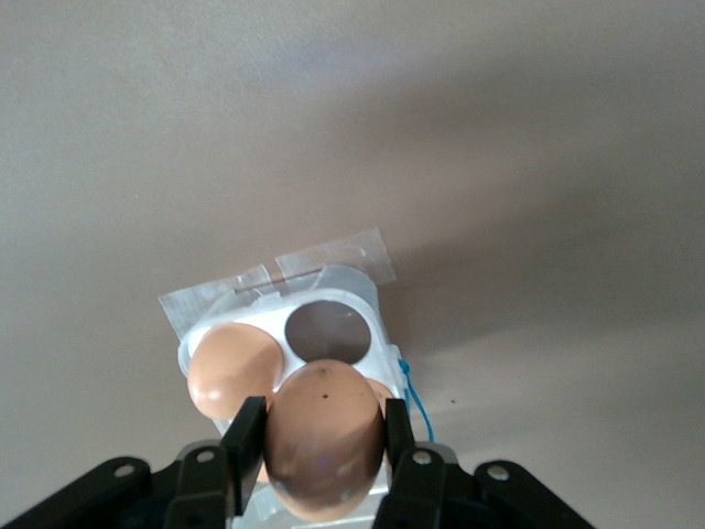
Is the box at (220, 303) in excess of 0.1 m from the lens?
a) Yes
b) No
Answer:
a
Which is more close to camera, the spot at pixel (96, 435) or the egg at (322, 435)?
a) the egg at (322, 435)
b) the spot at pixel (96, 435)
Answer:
a
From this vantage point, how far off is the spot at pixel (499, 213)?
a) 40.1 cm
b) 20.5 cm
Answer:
b
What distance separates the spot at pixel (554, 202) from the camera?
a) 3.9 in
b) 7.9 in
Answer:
b
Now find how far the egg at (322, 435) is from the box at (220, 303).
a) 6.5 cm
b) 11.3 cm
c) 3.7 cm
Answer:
b
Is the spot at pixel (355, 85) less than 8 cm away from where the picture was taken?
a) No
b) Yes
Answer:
a
